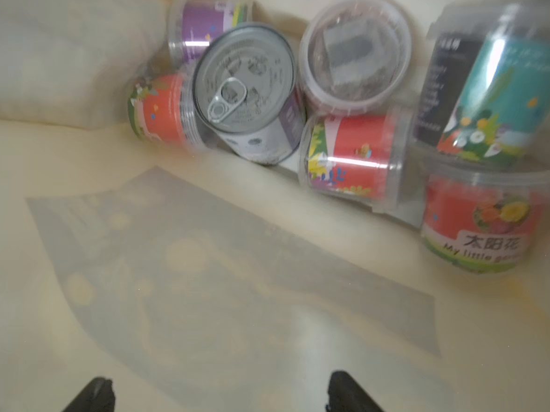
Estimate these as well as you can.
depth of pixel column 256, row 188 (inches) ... 11.2
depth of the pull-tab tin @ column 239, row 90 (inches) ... 8.7
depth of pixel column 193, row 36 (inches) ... 10.0
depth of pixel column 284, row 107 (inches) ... 8.5
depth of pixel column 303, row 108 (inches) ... 9.8
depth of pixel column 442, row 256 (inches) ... 9.2
